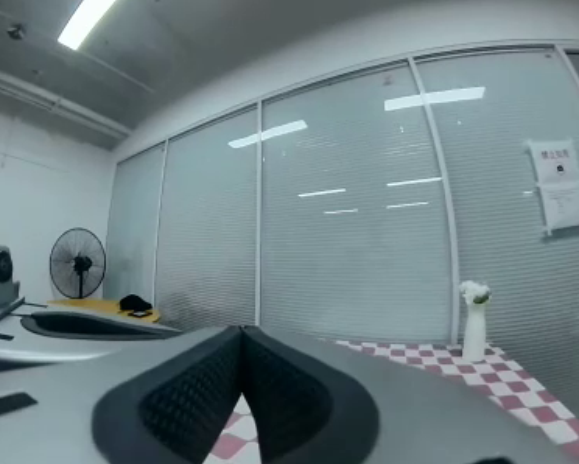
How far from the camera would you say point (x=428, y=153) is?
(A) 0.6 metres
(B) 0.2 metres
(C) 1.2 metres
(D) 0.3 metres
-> (C)
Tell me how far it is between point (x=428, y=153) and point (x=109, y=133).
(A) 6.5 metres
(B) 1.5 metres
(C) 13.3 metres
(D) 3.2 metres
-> (D)
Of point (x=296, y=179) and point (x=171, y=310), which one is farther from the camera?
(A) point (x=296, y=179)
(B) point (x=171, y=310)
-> (B)
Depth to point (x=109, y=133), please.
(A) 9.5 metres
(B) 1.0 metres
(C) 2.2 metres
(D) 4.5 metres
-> (C)
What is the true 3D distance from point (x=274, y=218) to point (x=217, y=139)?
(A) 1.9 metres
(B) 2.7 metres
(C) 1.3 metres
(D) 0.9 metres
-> (D)
